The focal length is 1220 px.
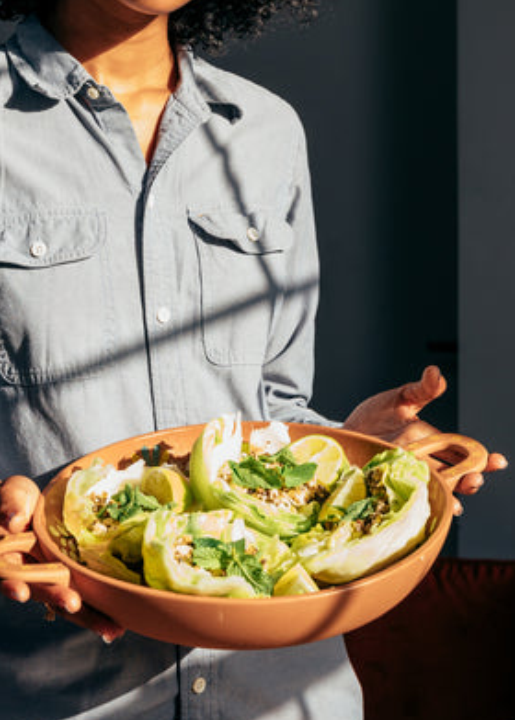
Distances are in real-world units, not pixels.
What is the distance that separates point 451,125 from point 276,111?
4.68 feet

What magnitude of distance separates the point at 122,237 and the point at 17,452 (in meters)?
0.25

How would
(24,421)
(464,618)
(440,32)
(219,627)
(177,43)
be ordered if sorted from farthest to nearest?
(440,32) → (464,618) → (177,43) → (24,421) → (219,627)

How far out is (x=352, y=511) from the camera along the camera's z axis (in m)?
1.02

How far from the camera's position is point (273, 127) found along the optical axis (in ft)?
4.77

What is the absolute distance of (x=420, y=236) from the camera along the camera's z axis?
2.86m

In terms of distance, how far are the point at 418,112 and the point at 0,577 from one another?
2.14m

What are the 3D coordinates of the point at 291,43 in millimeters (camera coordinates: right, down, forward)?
(81, -748, 2851)

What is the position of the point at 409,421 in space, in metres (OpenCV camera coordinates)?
(0.16, 0.06, 1.28)

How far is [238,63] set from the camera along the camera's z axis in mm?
2863

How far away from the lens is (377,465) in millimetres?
1094

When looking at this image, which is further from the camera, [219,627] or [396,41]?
[396,41]

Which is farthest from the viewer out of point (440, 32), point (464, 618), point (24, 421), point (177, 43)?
point (440, 32)

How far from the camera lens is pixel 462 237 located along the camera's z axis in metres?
2.56

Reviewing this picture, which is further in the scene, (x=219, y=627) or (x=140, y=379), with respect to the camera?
(x=140, y=379)

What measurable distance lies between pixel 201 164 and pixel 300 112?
1.58 meters

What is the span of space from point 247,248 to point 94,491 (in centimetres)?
43

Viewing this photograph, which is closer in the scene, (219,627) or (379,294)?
(219,627)

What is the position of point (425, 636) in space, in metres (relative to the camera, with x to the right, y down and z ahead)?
(0.30, 0.50, 2.27)

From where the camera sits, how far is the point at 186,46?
4.78ft

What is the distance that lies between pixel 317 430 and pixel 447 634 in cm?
116

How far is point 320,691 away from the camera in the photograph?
4.42 feet

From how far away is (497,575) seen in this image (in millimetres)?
2290
